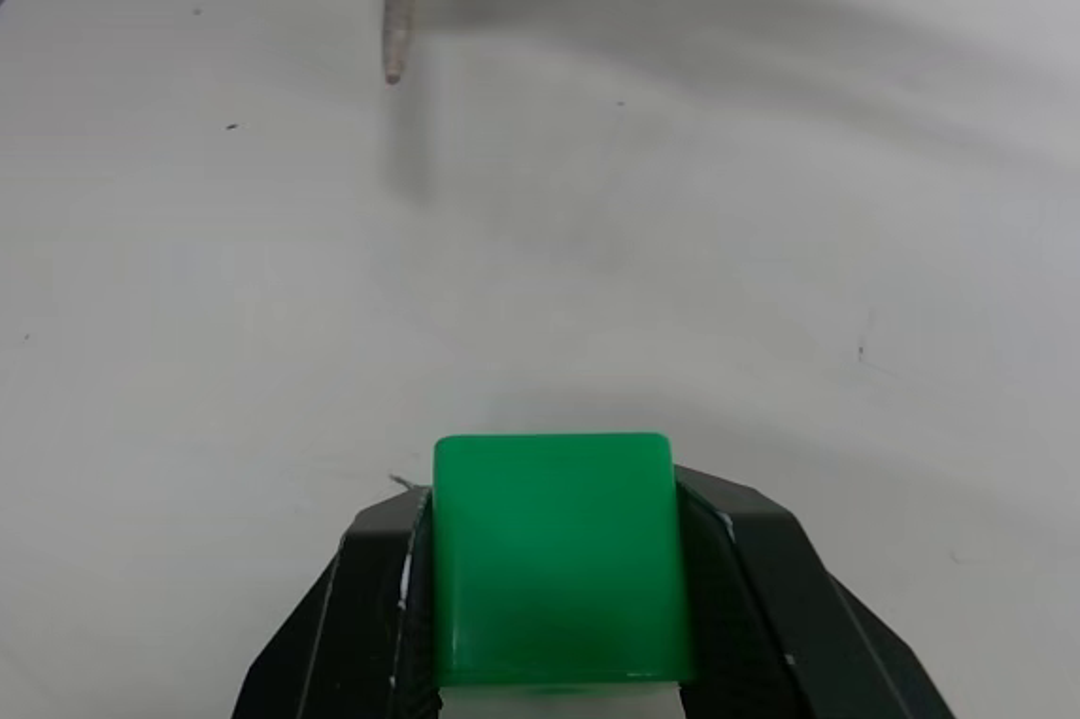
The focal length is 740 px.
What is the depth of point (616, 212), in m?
0.136
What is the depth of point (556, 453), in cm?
8.5
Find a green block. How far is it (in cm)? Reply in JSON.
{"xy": [557, 546], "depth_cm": 8.0}
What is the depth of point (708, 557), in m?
0.074
